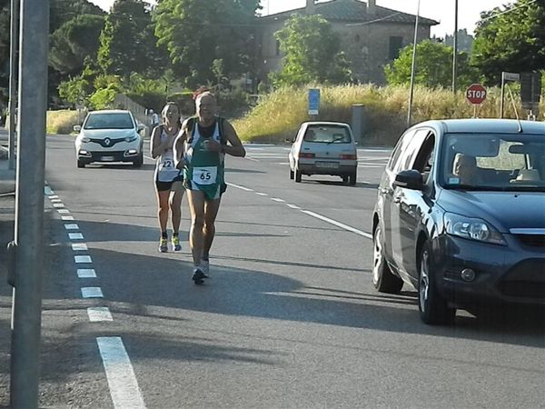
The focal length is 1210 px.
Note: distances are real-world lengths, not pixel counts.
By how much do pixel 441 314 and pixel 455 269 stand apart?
1.67 feet

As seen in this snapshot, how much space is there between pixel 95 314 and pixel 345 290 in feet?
8.66

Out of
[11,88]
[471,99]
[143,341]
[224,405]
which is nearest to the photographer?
[224,405]

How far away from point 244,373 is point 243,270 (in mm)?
5047

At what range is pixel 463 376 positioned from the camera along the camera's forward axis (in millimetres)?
7617

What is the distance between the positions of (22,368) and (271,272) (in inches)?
296

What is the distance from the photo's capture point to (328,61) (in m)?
78.7

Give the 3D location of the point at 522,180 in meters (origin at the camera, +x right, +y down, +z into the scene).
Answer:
(2.06, -0.20, 9.91)

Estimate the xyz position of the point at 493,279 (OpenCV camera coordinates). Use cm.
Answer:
(163, 55, 888)

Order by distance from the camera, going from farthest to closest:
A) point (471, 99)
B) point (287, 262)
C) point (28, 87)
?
1. point (471, 99)
2. point (287, 262)
3. point (28, 87)

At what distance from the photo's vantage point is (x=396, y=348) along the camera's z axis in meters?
8.52

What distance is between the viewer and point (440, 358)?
8.18 meters

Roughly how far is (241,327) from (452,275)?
5.45ft

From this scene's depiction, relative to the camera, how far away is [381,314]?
9.99 meters

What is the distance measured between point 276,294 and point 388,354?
2.82 m

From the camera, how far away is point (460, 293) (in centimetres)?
900

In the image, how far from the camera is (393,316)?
9914mm

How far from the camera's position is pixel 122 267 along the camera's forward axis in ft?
41.8

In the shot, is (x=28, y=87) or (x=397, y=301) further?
(x=397, y=301)

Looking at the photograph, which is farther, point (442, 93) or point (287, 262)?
point (442, 93)

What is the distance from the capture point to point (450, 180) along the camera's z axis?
9.79m

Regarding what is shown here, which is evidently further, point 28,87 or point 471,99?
point 471,99

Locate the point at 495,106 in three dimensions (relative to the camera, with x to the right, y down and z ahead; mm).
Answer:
(11331, -4962, 61281)
